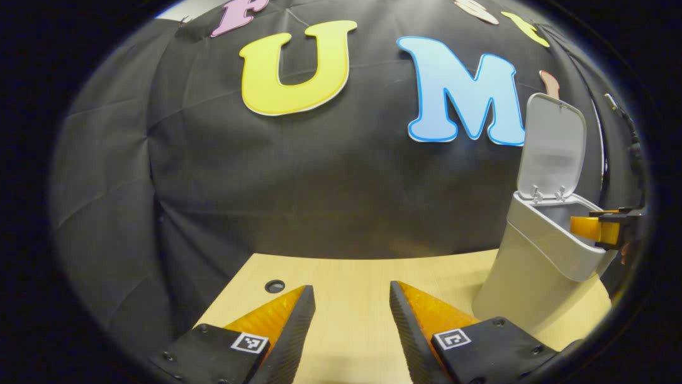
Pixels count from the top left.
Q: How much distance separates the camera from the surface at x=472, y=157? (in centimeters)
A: 41.5 cm.
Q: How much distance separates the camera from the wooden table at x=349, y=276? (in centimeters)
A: 51.0 cm.
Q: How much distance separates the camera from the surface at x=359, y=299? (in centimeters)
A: 42.1 cm.
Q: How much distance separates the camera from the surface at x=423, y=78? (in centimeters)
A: 37.0 cm.
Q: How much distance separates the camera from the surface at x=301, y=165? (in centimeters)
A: 48.2 cm.
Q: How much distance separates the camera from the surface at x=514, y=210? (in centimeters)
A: 23.3 cm.
